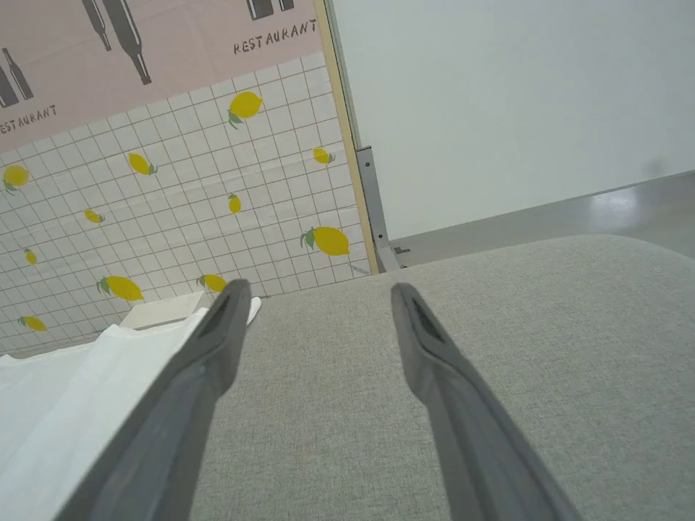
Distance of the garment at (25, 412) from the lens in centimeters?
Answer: 30.8 cm.
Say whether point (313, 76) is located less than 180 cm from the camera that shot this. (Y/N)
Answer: Y.
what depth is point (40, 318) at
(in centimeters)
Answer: 96.9 cm.
